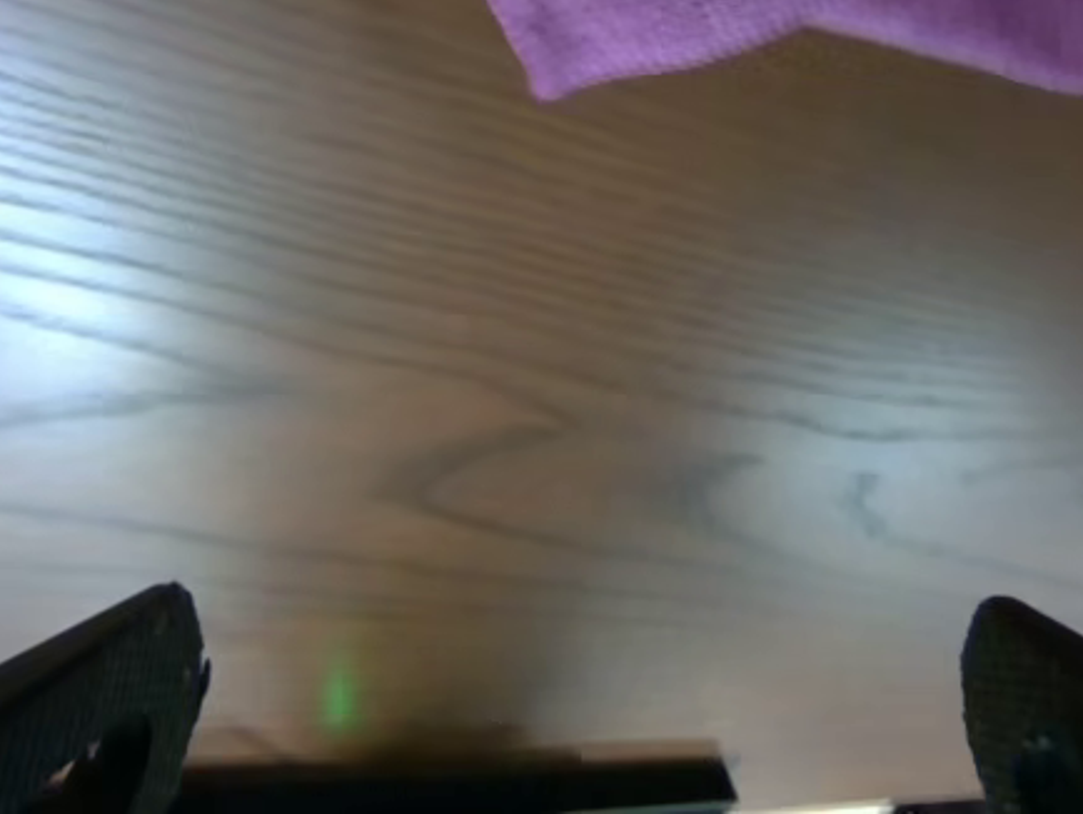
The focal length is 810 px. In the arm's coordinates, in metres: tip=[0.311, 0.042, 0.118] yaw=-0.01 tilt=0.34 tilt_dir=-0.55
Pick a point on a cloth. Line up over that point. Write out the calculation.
Cloth: pixel (1056, 1)
Going straight down, the gripper lands at: (422, 213)
Offset right in the picture ≈ 0.158 m
Offset up in the picture ≈ 0.045 m
Picture right, in the arm's axes = (cos(yaw), sin(yaw)) = (cos(-0.01), sin(-0.01)) = (1.000, -0.010)
Picture up, in the arm's axes = (-sin(yaw), cos(yaw)) = (0.010, 1.000)
Move = offset right × picture right + offset up × picture up = 0.158 × (1.000, -0.010) + 0.045 × (0.010, 1.000) = (0.158, 0.043) m
New position = tip + move = (0.311, 0.042) + (0.158, 0.043) = (0.469, 0.085) m
Distance to move = √(0.158² + 0.043²) = 0.164 m
Already lined up (within 0.02 m)? 0.164 ≥ 0.02, so no
